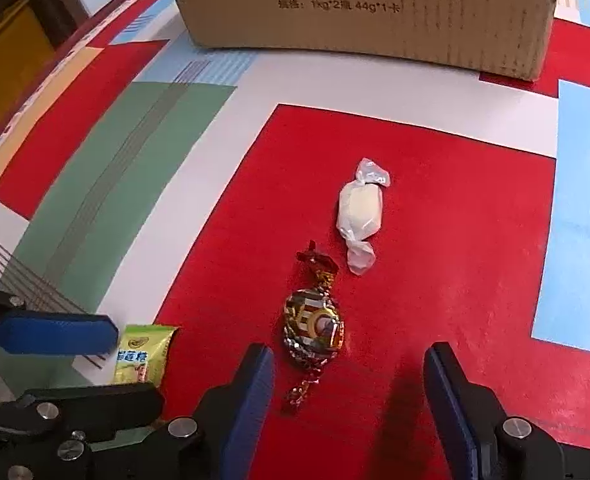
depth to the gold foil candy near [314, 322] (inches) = 5
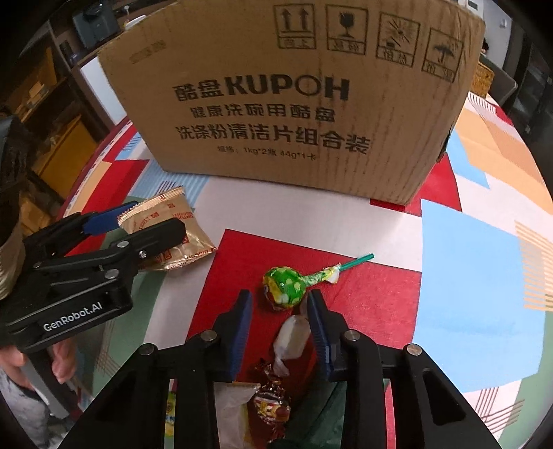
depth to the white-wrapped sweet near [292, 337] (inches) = 5
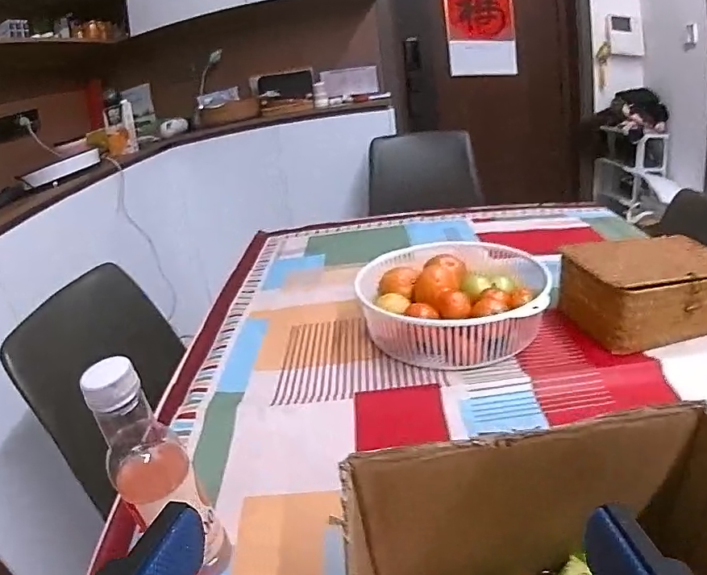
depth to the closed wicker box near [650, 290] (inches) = 20
